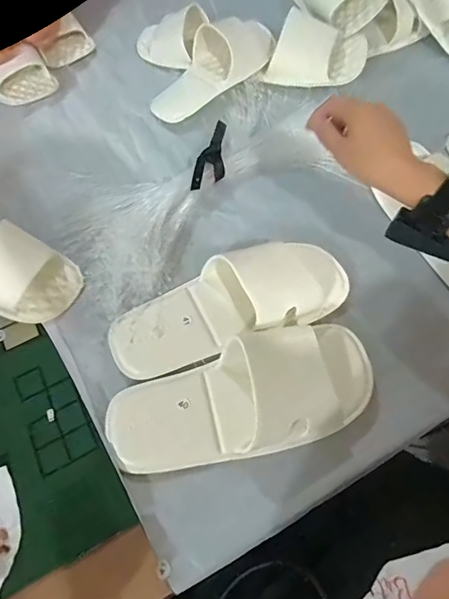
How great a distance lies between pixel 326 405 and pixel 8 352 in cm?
35.3

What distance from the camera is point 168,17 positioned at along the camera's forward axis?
753 millimetres

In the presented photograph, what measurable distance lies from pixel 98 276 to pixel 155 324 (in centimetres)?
10.0

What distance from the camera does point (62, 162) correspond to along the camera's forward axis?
2.036 ft

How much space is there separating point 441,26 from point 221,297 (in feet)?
2.080

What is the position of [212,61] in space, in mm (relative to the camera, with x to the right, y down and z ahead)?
(-20, -387, 668)

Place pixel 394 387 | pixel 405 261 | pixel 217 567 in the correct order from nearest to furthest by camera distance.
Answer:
pixel 217 567 → pixel 394 387 → pixel 405 261

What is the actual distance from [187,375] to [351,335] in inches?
7.18

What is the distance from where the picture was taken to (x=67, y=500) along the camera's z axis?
398 mm

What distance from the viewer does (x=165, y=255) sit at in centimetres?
50.5

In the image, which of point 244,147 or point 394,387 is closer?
point 394,387

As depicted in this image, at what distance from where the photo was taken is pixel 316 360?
0.408m

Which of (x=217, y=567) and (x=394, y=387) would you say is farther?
(x=394, y=387)

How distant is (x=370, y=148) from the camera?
0.391 metres

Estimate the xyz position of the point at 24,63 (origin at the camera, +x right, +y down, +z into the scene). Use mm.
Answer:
(-332, -392, 681)

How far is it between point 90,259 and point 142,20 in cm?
53.1

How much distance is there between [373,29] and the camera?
736 millimetres

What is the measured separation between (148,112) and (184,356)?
423 millimetres

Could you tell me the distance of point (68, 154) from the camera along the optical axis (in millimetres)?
627

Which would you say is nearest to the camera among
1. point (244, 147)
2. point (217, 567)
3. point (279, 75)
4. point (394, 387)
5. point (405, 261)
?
point (217, 567)

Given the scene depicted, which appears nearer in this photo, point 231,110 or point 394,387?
point 394,387

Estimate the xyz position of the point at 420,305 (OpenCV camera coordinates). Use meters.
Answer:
(0.239, 0.007, 0.501)

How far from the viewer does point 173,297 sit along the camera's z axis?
48.0 cm
